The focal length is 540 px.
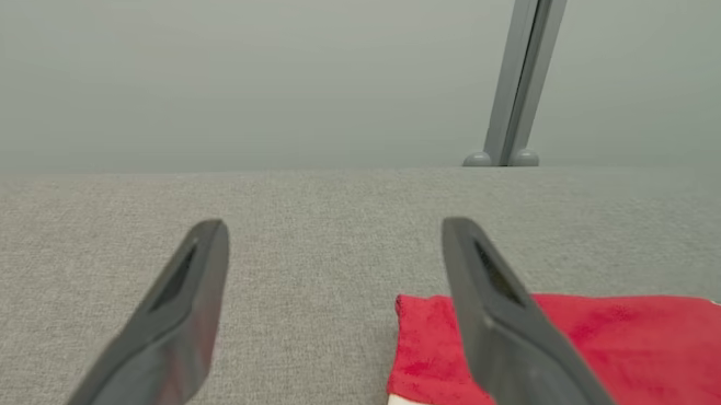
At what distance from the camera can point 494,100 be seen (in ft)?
2.328

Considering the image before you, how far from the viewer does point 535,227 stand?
0.349 metres

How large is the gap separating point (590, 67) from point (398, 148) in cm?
27.3

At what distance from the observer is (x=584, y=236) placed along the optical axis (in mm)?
342

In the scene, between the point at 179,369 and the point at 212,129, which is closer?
the point at 179,369

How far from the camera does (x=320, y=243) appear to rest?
1.050 ft

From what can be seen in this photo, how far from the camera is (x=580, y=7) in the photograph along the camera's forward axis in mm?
662

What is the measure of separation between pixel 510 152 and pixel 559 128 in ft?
0.243

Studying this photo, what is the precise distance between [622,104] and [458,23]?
273 mm

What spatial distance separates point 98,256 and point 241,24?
1.290 feet

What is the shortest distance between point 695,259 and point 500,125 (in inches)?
16.91

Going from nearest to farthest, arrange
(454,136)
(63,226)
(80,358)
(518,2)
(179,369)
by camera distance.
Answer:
(179,369), (80,358), (63,226), (518,2), (454,136)

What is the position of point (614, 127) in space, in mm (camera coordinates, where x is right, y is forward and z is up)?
(359, 760, 106)

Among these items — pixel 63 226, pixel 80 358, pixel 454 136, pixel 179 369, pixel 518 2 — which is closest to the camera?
pixel 179 369

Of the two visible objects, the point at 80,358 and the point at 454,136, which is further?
the point at 454,136

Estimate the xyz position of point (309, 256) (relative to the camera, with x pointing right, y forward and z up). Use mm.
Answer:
(-29, 307, -31)

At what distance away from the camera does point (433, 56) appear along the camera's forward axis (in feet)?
2.177

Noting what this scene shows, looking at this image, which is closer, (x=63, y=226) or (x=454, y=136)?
(x=63, y=226)

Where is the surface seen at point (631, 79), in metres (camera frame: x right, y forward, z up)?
(0.365, 0.722, 0.166)

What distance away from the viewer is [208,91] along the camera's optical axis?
0.648 metres

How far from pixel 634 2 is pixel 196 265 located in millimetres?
734

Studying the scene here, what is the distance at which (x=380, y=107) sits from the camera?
69.0 centimetres

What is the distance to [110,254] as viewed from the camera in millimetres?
300
